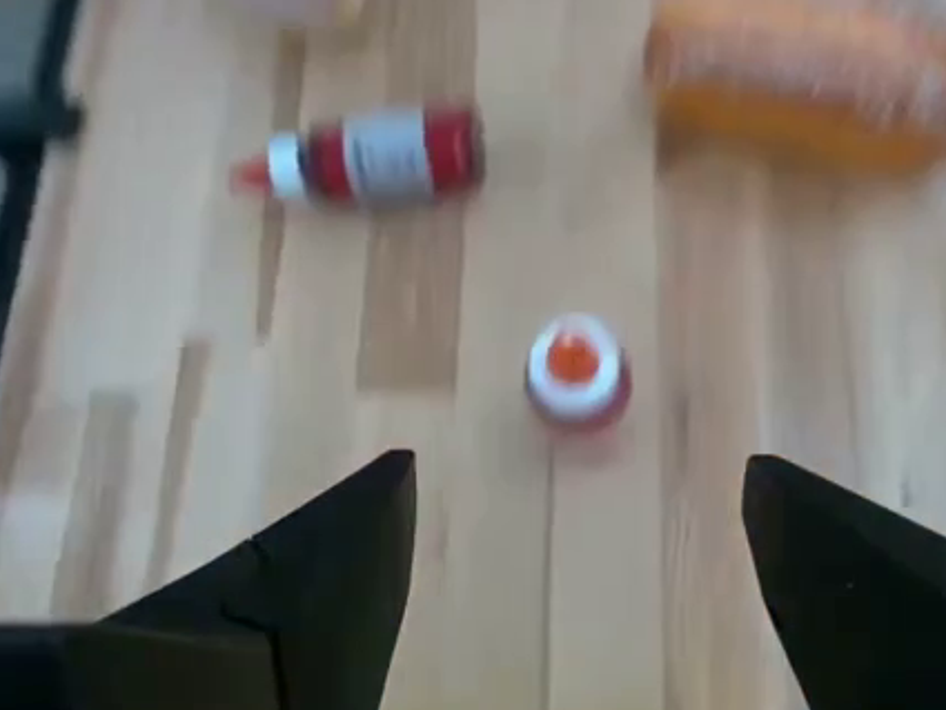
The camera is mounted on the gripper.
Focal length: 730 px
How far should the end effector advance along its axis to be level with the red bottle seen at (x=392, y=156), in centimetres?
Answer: 23.3 centimetres
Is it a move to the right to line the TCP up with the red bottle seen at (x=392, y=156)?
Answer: no
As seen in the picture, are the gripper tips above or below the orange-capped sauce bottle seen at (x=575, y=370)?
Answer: below
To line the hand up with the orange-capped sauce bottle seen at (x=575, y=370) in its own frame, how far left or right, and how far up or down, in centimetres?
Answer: right 0.7 centimetres, down 2.1 centimetres
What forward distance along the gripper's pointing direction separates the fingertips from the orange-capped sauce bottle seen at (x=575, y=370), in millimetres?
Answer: 100 millimetres
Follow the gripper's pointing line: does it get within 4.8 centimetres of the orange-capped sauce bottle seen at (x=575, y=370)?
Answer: yes
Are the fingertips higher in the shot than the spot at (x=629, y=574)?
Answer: yes
